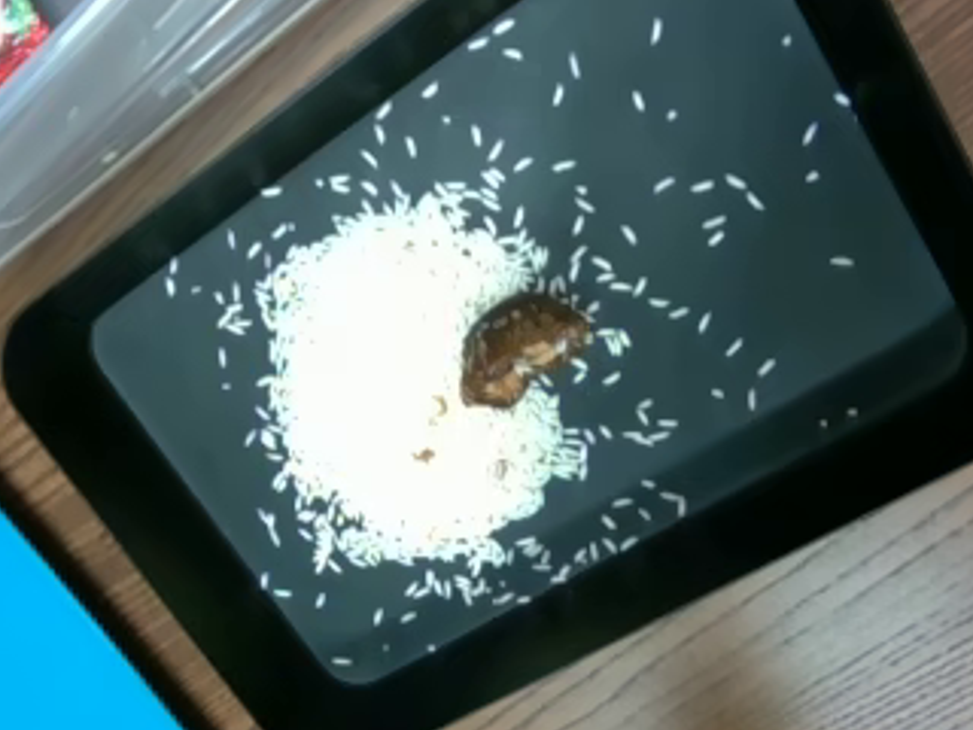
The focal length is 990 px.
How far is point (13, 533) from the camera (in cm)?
36.1
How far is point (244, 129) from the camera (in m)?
0.311
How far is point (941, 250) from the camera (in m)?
0.290
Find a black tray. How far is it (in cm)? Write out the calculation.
Position in the image: (913, 357)
Edge pixels: (370, 45), (659, 611)
Span in the image = √((659 - 370)² + (611 - 45)²) = 636 px
True span ≈ 19.8 cm
Distance from the camera = focal length × true span / span in the image = 990 × 19.8 / 636 = 30.8 cm
